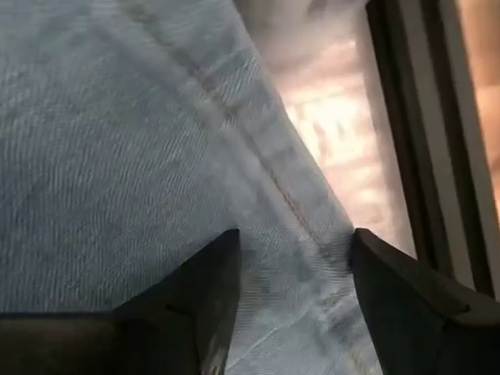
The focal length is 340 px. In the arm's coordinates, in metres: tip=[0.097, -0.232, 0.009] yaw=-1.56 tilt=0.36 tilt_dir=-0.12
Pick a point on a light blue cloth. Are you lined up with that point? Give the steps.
Light blue cloth: at (117, 149)
Where the gripper would land: (296, 245)
Error right in the image ~ -0.054 m
Error up in the image ~ 0.030 m
Image right, in the arm's axes = (cos(yaw), sin(yaw)) = (cos(-1.56), sin(-1.56)) = (0.011, -1.000)
Image up, in the arm's axes = (-sin(yaw), cos(yaw)) = (1.000, 0.011)
Move = error right * image right + error up * image up = -0.054 * (0.011, -1.000) + 0.030 * (1.000, 0.011) = (0.029, 0.054) m
Goal = tip + move = (0.097, -0.232) + (0.029, 0.054) = (0.126, -0.178) m
Length of the move = sqrt(0.029**2 + 0.054**2) = 0.061 m
Lined up (within 0.02 m)? 0.061 >= 0.02, so no
